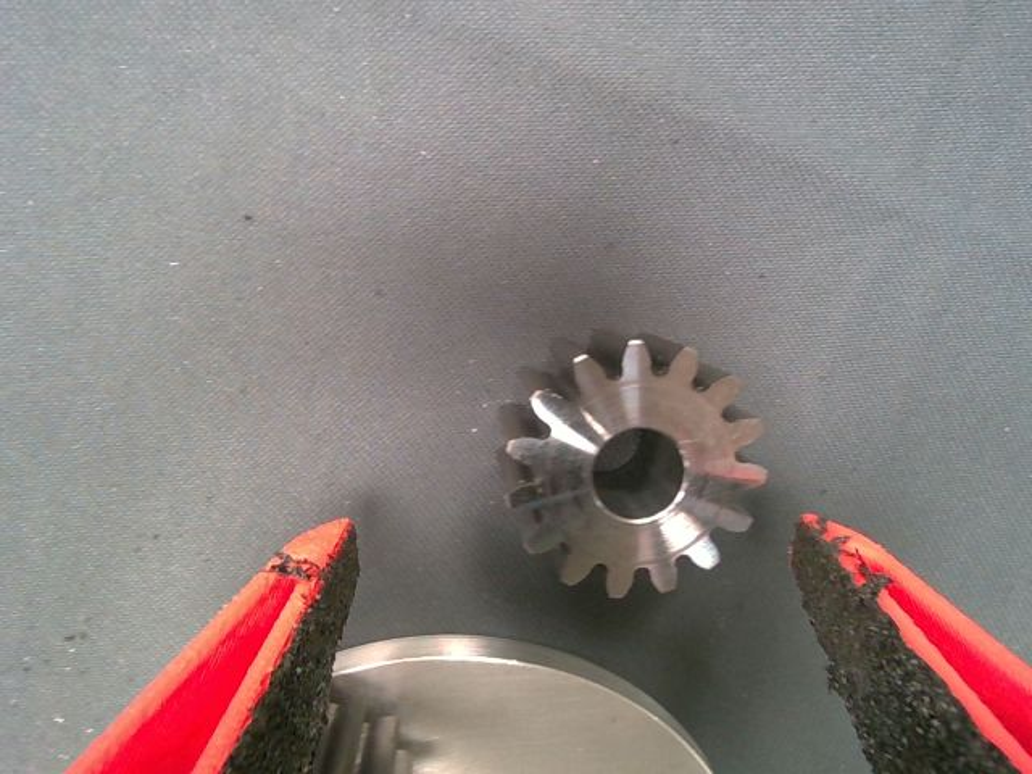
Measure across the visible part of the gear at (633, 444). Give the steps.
True size ≈ 3.3 cm
Endpoints: (624, 350), (645, 568)
Size in pixels = √((645 − 624)² + (568 − 350)²) = 219 px
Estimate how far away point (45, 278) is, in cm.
10.1
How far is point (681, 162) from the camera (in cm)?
10.7
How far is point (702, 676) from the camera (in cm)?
12.7
